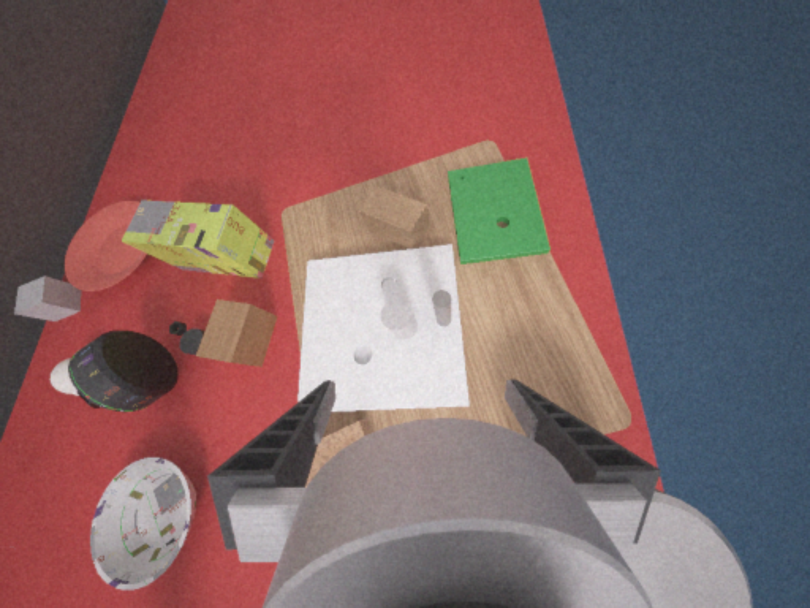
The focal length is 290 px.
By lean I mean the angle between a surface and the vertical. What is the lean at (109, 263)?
90 deg

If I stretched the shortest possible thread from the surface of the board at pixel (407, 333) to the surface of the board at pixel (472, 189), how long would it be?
7 mm

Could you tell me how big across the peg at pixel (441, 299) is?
16 mm

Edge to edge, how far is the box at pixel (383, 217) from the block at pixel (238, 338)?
152 mm

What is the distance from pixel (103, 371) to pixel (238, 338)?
116 mm

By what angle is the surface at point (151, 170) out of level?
0 deg

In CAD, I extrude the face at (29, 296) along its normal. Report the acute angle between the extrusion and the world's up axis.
1 deg

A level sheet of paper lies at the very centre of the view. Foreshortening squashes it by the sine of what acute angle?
70 deg

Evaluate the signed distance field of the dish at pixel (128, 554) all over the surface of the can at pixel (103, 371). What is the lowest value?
48 mm

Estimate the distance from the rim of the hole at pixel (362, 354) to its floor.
8 mm

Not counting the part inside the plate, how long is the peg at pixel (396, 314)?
46 mm

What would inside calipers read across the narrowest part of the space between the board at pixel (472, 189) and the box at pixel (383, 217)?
29 mm

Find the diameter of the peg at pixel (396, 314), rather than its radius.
28 mm

